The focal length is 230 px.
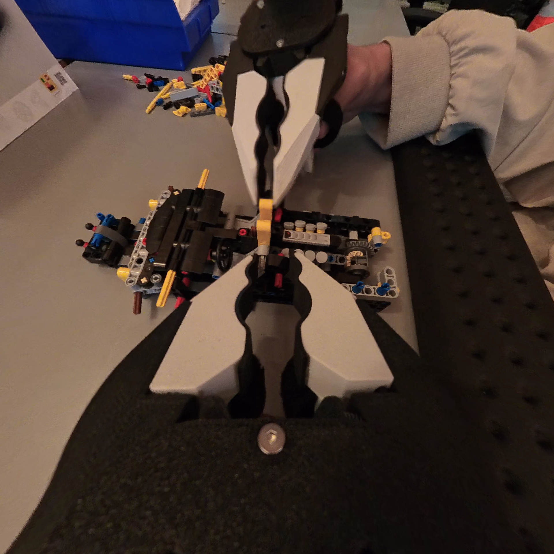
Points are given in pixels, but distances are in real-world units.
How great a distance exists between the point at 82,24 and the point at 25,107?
0.173 metres

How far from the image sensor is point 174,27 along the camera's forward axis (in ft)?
1.072

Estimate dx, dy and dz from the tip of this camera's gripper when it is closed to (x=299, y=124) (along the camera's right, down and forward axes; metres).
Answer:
(0.015, -0.087, 0.002)

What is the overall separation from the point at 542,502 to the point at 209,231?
0.230 metres

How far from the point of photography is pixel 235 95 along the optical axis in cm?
17.3

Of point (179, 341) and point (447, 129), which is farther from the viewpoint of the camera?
point (447, 129)

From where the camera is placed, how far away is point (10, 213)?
0.698 ft

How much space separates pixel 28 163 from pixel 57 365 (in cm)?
23.7

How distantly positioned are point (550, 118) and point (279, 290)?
329mm

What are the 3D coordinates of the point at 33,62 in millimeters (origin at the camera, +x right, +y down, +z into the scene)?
(-295, -259, 281)

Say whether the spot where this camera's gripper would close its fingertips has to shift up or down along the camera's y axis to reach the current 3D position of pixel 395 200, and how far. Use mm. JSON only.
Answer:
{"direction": "up", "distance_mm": 67}

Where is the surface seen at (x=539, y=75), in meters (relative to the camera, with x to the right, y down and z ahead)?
(0.252, -0.194, 0.223)

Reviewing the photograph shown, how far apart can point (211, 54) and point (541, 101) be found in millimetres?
476

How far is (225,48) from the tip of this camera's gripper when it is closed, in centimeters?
50.5

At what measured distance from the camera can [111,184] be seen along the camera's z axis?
23.8 centimetres

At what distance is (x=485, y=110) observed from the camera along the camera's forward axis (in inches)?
8.81

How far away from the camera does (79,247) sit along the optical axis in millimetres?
198

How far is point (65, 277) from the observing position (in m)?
0.184

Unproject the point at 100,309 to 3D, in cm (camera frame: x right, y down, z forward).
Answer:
(-13.1, 2.4, 17.2)

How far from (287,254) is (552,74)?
1.027ft

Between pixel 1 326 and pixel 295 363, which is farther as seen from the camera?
pixel 1 326

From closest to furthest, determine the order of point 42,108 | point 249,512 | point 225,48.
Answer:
point 249,512
point 42,108
point 225,48

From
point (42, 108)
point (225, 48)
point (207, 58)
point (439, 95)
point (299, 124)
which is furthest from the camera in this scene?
point (225, 48)

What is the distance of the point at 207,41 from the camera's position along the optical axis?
0.444 m

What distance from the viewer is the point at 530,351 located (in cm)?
15.0

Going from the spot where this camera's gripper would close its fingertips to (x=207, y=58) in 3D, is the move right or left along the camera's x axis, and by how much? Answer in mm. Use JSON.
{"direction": "left", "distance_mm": 121}
